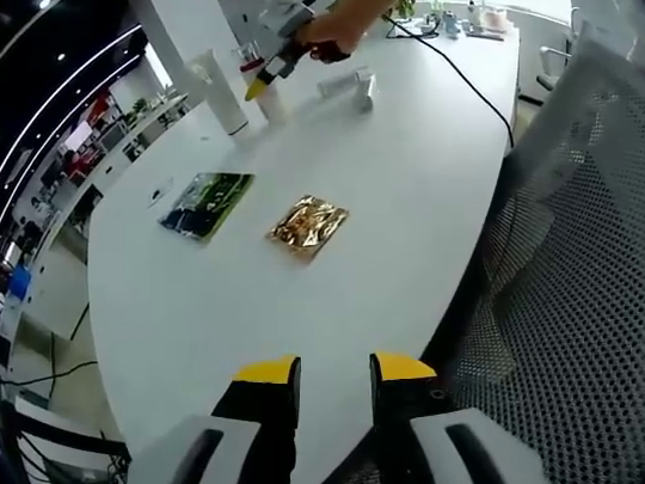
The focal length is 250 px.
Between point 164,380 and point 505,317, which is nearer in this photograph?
point 505,317

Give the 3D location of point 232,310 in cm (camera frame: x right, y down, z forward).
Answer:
(-8.1, 6.1, 21.2)

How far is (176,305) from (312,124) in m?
0.322

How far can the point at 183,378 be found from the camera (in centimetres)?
18.3

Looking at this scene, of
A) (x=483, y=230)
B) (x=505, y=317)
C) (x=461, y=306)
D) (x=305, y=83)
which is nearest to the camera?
(x=505, y=317)

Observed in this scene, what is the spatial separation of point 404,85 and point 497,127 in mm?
209

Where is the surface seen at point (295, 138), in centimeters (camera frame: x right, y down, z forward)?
(-4.2, -15.8, 36.1)

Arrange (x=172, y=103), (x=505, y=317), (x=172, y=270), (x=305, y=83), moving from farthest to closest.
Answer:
(x=172, y=103) → (x=305, y=83) → (x=172, y=270) → (x=505, y=317)

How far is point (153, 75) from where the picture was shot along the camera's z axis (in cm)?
344.7

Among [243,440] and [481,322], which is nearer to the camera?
[243,440]

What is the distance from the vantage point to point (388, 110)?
33.4 cm

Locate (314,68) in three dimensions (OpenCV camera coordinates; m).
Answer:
(-0.028, -0.518, 0.627)

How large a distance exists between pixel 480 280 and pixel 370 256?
0.093 metres

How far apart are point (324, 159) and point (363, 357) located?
23.2 centimetres

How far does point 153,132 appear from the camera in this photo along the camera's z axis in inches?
138.37

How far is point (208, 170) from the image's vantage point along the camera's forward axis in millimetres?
403

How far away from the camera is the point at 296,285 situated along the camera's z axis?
0.206 m

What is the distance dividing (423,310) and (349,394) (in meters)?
0.077

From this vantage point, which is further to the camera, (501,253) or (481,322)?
(501,253)

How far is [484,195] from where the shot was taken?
19.7 centimetres

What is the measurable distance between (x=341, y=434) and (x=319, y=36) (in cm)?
44.8

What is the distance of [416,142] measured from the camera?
10.60 inches

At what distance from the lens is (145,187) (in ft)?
1.681
